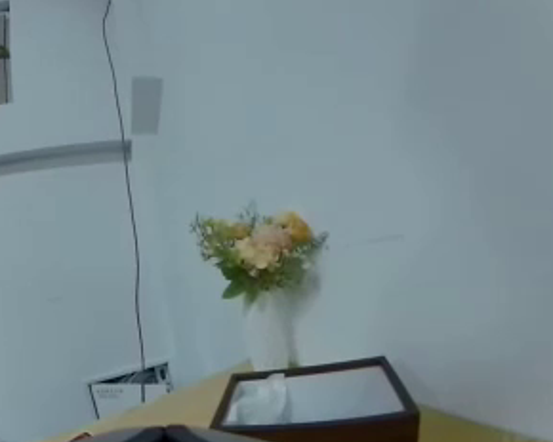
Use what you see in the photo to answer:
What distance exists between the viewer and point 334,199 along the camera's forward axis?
472mm

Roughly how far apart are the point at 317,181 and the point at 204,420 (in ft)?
1.394

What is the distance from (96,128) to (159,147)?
0.230 meters

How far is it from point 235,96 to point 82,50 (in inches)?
29.32

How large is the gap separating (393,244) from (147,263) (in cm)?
77.4

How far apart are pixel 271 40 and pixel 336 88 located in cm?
17.8

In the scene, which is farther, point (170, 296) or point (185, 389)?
point (170, 296)

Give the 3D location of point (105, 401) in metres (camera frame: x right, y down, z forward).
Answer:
(-0.509, 0.573, 0.680)

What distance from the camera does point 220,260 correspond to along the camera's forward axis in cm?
49.6

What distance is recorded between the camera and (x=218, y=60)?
0.654m

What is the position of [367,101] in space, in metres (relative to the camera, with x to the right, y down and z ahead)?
(0.127, -0.161, 0.413)

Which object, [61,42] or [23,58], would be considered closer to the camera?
[23,58]

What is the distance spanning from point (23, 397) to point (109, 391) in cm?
28.9

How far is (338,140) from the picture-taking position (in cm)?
45.5

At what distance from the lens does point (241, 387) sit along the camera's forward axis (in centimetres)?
33.4

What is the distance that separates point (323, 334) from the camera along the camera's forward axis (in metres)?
0.500

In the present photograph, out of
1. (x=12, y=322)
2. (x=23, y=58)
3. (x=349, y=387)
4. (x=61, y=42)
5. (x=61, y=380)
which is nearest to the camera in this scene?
(x=349, y=387)

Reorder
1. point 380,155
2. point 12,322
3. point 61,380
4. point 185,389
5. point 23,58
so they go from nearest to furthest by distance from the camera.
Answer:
1. point 380,155
2. point 185,389
3. point 12,322
4. point 61,380
5. point 23,58

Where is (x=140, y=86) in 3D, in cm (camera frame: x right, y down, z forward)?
(-41.0, -46.6, 86.8)

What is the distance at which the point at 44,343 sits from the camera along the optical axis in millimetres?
620

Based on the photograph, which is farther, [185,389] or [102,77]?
[102,77]

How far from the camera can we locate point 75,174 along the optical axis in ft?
2.661

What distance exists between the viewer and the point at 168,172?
0.937m
